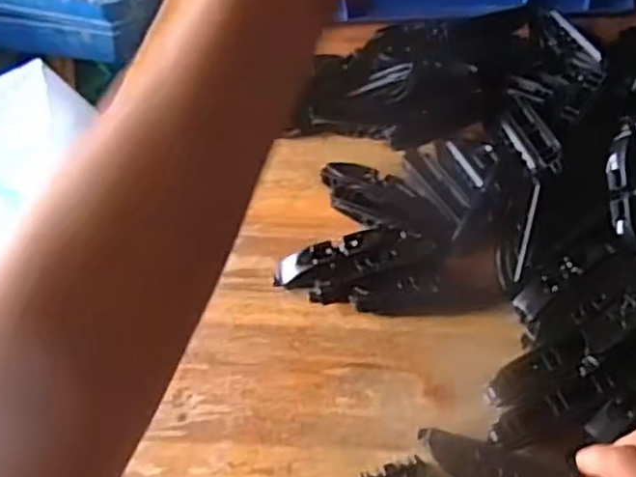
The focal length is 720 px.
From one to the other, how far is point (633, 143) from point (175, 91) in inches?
11.51

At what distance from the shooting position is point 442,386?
39.0 cm

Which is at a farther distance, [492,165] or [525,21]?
[525,21]

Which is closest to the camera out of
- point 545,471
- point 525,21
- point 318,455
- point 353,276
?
point 545,471

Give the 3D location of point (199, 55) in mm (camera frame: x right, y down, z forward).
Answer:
(-38, -63, 258)

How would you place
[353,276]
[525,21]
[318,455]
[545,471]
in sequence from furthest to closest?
[525,21] > [353,276] > [318,455] > [545,471]

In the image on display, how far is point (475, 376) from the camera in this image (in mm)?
388

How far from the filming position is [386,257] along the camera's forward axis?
0.43m

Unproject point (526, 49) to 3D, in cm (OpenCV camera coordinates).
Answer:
(15.3, -14.0, 50.5)

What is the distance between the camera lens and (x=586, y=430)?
1.130 feet

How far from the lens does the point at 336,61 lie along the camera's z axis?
1.712 feet

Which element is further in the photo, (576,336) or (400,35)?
(400,35)

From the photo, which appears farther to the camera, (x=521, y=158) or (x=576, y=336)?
(x=521, y=158)

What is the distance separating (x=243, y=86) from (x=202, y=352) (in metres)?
0.21

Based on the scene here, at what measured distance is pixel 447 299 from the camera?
16.27 inches

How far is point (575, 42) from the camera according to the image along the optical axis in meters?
0.49

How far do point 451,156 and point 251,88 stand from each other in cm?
22.0

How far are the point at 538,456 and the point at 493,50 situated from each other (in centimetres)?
29.8

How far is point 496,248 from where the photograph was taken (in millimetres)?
409

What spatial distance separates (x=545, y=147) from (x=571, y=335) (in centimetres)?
12.6

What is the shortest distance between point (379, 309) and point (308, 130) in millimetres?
162

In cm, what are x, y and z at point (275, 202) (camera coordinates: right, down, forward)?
(-2.5, -2.5, 48.9)

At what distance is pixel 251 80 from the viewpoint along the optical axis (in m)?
0.27
